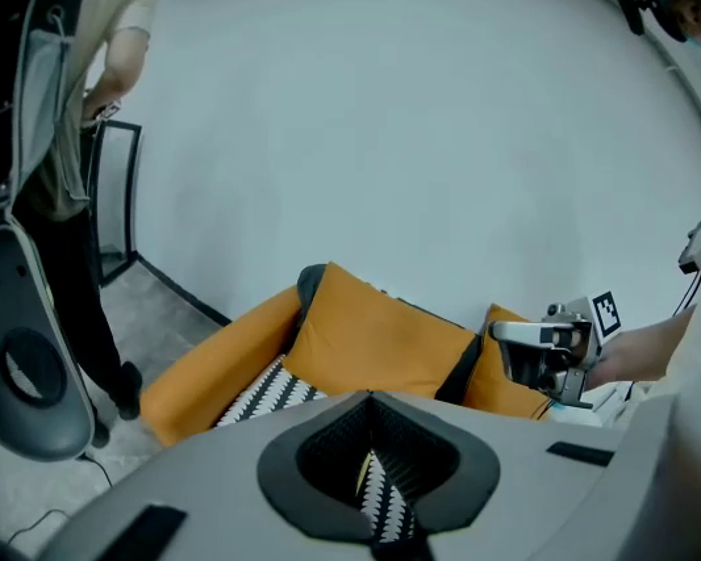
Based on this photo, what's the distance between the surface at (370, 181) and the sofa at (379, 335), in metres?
0.52 m
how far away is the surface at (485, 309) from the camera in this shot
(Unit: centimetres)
67 cm
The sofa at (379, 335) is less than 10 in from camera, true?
no
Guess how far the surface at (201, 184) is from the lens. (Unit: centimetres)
82 cm
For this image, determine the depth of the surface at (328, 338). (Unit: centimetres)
56 cm
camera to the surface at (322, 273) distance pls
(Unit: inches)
26 in
